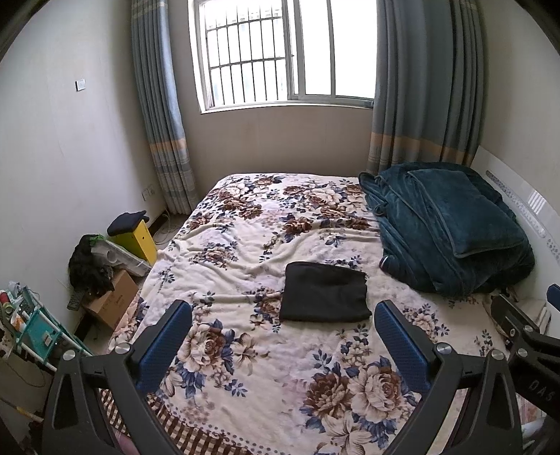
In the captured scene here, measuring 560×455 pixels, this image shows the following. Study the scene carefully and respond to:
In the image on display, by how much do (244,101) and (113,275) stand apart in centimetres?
196.4

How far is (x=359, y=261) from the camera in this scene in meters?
1.00

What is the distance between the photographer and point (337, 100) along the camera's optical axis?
1.61 m

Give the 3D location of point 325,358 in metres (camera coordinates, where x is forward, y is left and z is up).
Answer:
(0.680, -0.166, -0.471)

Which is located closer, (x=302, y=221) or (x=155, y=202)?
(x=302, y=221)

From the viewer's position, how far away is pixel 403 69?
1.15 metres

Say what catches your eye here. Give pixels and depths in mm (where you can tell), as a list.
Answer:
- teal rack [34, 327]
- small black garment [325, 292]: 881 mm
- flowered bed cover [244, 243]: 1163 mm
- yellow stool [133, 232]: 1540 mm
- pillow [450, 222]: 841 mm
- cardboard box [112, 301]: 1246 mm

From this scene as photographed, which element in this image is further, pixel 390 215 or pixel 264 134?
pixel 264 134

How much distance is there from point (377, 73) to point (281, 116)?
34.53 inches

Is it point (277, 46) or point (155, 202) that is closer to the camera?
point (277, 46)

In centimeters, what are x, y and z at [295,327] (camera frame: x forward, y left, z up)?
(78.9, -5.9, -38.5)

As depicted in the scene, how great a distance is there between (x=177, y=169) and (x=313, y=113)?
143.4 centimetres

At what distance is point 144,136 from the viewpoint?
1847mm

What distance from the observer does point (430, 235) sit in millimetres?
891

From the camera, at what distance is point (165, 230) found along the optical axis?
2212mm

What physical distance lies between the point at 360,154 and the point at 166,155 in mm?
1836

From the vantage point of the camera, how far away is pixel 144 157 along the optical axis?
191.5 centimetres

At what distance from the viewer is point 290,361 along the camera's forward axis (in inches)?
26.74
